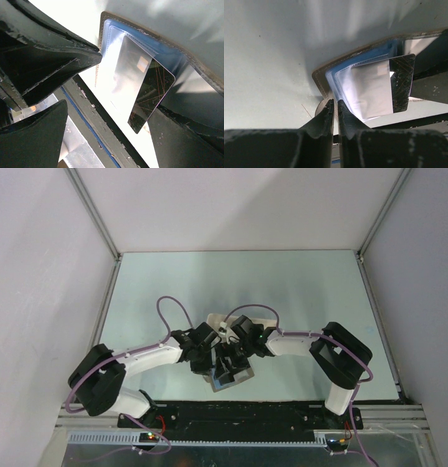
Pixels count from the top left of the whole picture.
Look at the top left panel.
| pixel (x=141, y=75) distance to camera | 4.9 in. |
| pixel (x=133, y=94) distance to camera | 5.5 in. |
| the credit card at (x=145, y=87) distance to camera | 4.9 in. |
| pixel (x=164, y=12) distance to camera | 4.2 in. |
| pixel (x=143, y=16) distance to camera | 4.6 in. |
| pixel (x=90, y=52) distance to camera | 5.0 in. |
